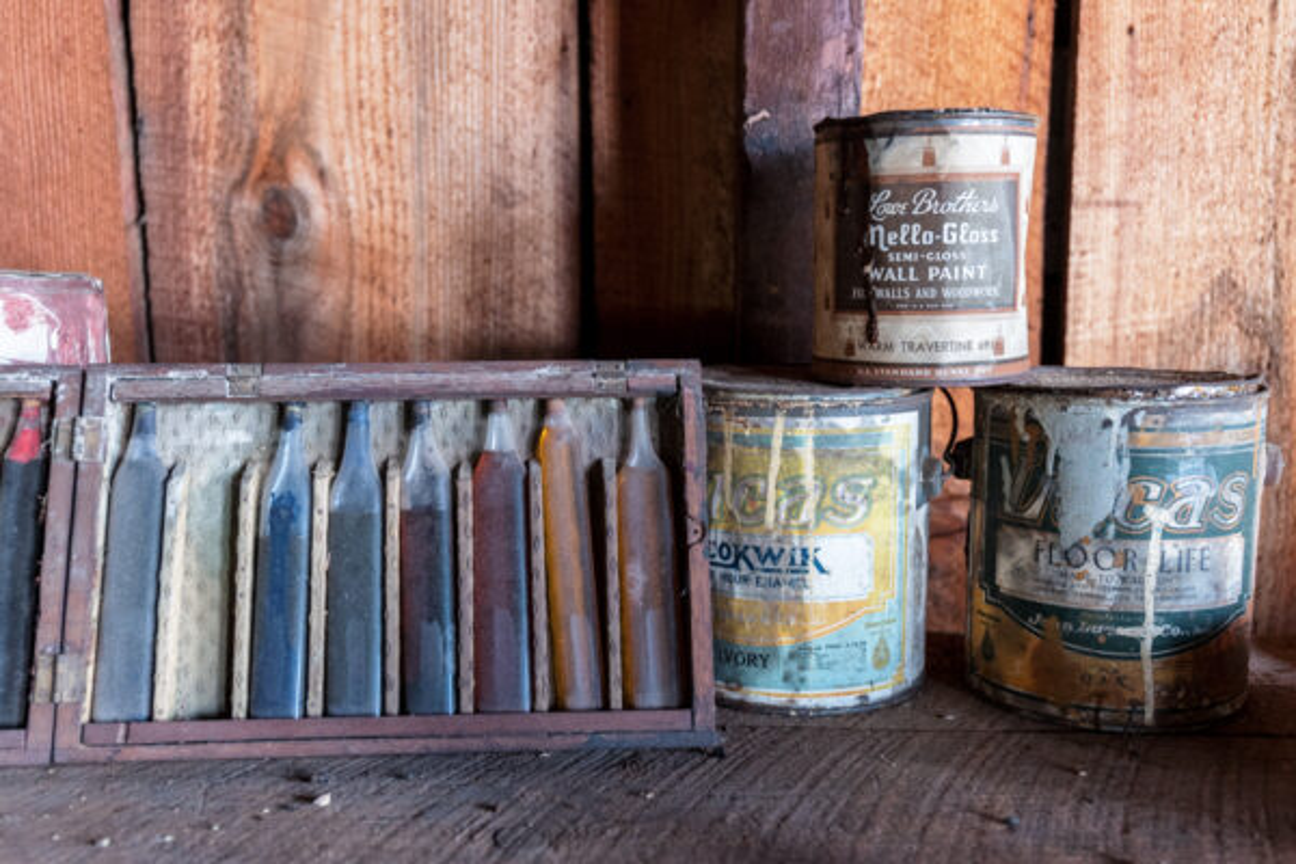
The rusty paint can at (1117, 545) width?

5.2 inches

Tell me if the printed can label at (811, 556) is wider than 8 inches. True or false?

false

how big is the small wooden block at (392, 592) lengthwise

4.5 inches

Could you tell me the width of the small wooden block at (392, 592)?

0.3 inches

